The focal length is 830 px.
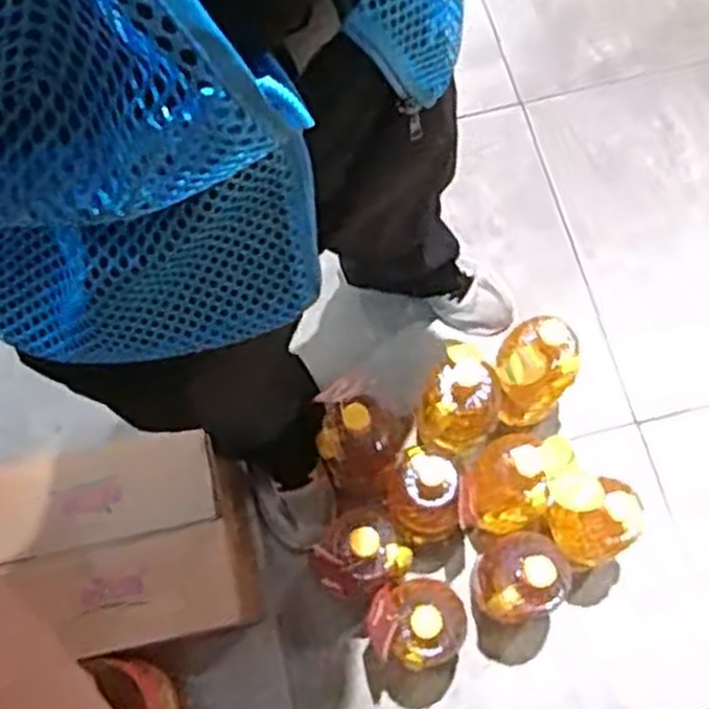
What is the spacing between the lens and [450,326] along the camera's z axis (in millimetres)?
1358

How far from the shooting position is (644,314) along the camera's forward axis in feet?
4.50

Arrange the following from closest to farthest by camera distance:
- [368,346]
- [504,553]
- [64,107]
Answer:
[64,107]
[504,553]
[368,346]

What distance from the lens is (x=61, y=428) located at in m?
1.34

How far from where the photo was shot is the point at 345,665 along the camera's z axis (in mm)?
1227

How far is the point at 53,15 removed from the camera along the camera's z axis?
0.834ft

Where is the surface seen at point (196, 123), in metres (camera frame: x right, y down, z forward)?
(-0.048, -0.070, 0.251)

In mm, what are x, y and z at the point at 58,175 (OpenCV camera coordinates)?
(-104, -63, 291)

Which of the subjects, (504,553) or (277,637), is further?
(277,637)

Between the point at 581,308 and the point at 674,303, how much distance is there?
0.512 feet

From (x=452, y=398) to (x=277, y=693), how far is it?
1.666ft

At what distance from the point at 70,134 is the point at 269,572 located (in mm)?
1061

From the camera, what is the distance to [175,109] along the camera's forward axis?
0.825 ft

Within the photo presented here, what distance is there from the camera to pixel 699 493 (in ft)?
4.24

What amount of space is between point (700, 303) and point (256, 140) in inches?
50.06

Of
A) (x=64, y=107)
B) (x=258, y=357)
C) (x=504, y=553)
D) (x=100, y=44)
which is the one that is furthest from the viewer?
(x=504, y=553)

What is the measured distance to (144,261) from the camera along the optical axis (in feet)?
1.32

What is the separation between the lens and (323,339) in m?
1.37

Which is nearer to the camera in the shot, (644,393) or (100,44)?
(100,44)

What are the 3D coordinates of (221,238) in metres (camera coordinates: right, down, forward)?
(-0.069, -0.060, 0.432)

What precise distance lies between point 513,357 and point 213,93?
2.948ft

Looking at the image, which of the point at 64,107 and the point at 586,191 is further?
the point at 586,191

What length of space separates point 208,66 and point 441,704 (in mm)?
1139
